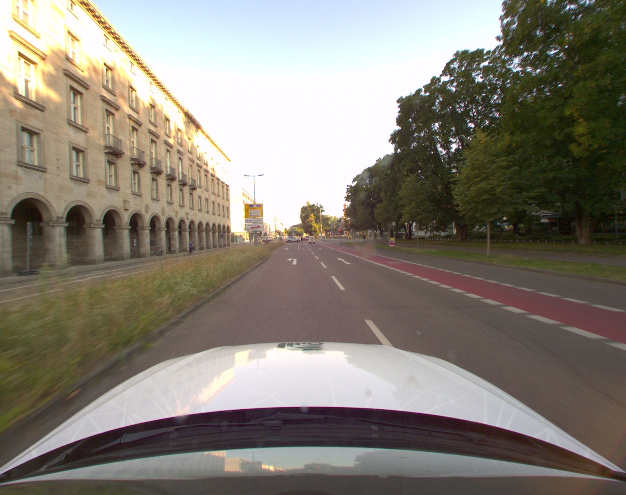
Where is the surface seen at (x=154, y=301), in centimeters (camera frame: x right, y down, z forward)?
(-284, 95, 491)

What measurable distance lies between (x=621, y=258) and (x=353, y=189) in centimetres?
4603

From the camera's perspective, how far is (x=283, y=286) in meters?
8.59

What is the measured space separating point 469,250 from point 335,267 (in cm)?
1515

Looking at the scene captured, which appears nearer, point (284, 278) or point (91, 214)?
point (284, 278)

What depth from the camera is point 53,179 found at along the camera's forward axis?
17.3 metres

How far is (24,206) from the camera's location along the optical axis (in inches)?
738

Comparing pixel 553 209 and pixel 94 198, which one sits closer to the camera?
pixel 553 209

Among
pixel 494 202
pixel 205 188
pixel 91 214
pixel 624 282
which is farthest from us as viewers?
pixel 205 188

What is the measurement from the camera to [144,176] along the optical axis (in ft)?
93.1

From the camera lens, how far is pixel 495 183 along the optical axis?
50.3 feet

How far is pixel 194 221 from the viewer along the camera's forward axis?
4212 cm

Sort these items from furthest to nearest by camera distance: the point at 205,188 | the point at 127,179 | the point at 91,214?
the point at 205,188 > the point at 127,179 > the point at 91,214

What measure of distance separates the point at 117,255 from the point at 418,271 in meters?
25.5

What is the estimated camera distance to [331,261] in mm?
17214

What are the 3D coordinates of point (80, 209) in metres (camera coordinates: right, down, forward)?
(-20.79, -3.34, 23.88)

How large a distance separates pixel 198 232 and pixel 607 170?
5336 cm

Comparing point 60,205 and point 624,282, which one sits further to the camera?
point 60,205

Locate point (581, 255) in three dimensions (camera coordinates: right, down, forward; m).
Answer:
(13.95, 0.41, 15.70)

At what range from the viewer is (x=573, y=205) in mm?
17207

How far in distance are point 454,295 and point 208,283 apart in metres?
6.27

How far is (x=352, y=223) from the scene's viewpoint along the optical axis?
180 feet

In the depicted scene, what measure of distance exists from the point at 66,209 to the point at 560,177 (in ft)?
101
